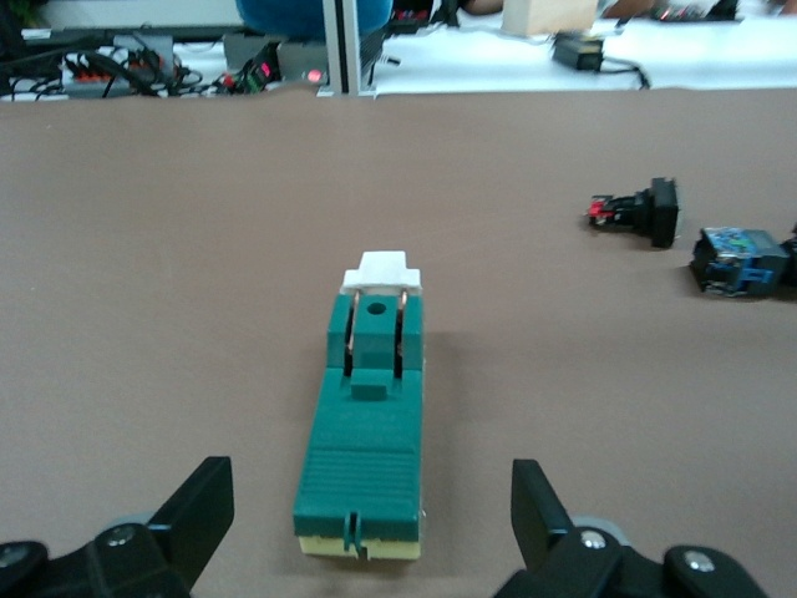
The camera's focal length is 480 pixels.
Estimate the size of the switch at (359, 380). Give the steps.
Real size ≈ 13.2 cm
Endpoints: (359, 263), (359, 558)
Size in the image = 558 − 263 = 295 px
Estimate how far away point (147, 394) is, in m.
0.24
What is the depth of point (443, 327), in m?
0.28
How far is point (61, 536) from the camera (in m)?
0.19
